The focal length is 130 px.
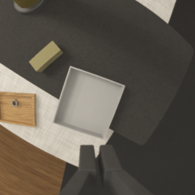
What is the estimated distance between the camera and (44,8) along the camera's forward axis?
261 mm

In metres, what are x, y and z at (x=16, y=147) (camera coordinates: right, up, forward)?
(-0.438, -0.279, 0.598)

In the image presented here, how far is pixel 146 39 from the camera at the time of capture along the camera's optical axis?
29.6cm

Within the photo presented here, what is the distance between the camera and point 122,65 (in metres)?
0.30

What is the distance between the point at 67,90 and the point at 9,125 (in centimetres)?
19.8

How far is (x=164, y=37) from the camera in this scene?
299mm

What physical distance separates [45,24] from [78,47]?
0.340 feet

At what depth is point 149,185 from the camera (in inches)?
46.24

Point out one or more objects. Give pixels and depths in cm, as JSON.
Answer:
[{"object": "block", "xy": [45, 56], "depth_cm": 25.0}, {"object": "tray", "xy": [87, 103], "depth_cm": 30.4}, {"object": "nut", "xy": [16, 101], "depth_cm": 28.2}]

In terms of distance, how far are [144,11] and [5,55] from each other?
37.8 centimetres

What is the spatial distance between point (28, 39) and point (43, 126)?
0.732ft

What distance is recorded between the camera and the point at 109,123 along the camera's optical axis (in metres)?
0.29

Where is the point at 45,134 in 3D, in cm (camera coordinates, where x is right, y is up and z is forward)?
(-13.1, -9.5, 31.3)

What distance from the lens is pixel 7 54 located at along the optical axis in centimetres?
27.0

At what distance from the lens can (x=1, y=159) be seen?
453 mm
